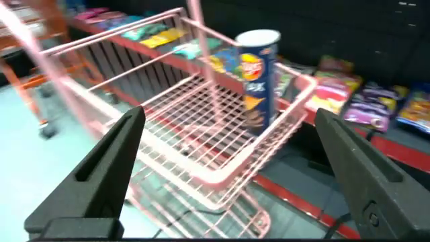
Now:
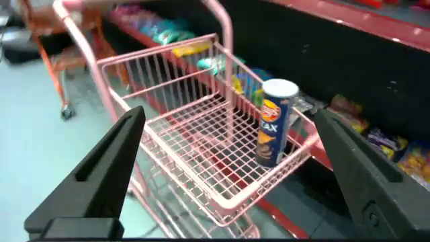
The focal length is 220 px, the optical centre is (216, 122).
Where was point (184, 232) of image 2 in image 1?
[190, 231]
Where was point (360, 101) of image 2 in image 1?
[349, 57]
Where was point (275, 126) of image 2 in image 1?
[262, 84]
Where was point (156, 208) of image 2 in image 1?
[156, 211]
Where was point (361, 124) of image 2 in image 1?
[355, 81]
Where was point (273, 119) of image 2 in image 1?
[257, 75]
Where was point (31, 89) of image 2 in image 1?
[7, 115]
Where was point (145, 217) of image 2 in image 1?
[147, 223]
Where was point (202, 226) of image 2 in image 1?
[207, 220]
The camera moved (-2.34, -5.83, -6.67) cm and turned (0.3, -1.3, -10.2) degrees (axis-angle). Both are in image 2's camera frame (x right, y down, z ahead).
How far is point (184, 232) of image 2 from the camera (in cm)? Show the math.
Same point in image 1: (190, 231)
Lens distortion: small
Without the rotation = (190, 231) rotated by (-0.3, 1.3, 10.2) degrees = (176, 226)
Parallax in x = 176 − 184 = -8 px, too small to triangulate
Estimated depth ≈ 96.2 cm
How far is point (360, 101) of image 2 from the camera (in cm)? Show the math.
Same point in image 1: (349, 57)
Lens distortion: small
Without the rotation = (349, 57) rotated by (-0.3, 1.3, 10.2) degrees = (365, 83)
Parallax in y = 83 − 101 = -18 px
Pixels from centre = 83 − 122 = -39 px
Depth = (focal length × move down − pixels from centre × move ahead) ÷ parallax = (220 × (-5.83) − (-39) × (-6.67)) ÷ (-18) = (-1282.6 − 260.13) ÷ (-18) = -1542.73 ÷ (-18) = 85.7 cm
